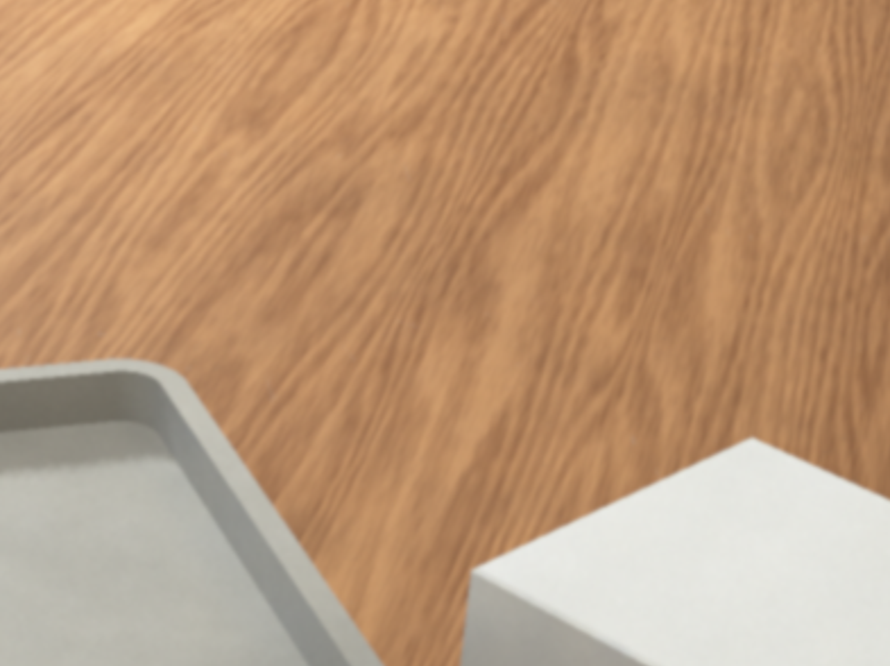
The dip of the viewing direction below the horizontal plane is 25°.
